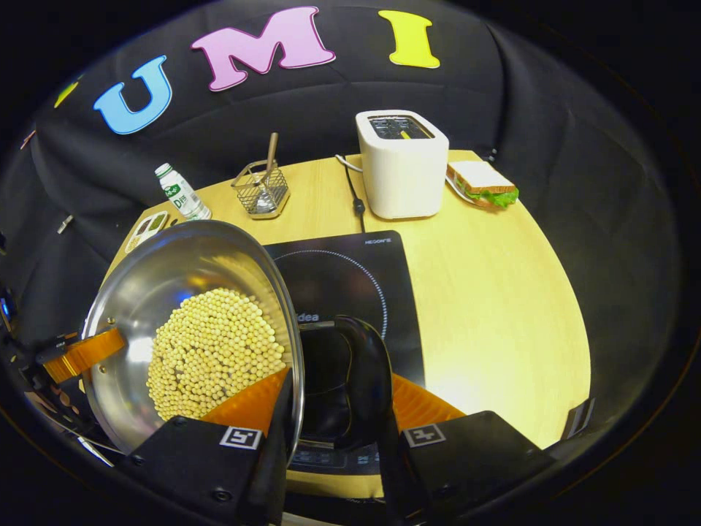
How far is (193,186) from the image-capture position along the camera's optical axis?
687mm

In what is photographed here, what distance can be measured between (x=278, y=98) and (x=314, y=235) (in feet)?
1.710

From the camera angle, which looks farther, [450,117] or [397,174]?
[450,117]

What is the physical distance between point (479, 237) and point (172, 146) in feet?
3.006

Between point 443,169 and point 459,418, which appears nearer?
point 459,418

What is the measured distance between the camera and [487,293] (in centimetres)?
29.6

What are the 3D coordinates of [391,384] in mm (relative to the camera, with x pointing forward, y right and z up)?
(102, 22, -69)

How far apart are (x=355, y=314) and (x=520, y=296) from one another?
9.92 inches

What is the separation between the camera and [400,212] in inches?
15.06

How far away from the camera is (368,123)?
0.343 metres

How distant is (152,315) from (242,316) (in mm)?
125

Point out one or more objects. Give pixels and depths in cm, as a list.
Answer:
- white toaster [402, 165]: 30.1 cm
- sandwich [483, 184]: 36.0 cm
- black induction cooktop [350, 285]: 28.2 cm

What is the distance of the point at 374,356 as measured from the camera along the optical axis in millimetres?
113

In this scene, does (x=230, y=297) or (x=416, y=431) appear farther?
(x=230, y=297)

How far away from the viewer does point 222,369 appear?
151 mm

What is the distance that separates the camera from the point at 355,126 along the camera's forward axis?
0.624 meters

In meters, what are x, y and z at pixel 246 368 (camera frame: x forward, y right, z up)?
(0.149, -0.078, -0.092)

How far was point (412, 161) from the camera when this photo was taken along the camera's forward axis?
0.293 meters
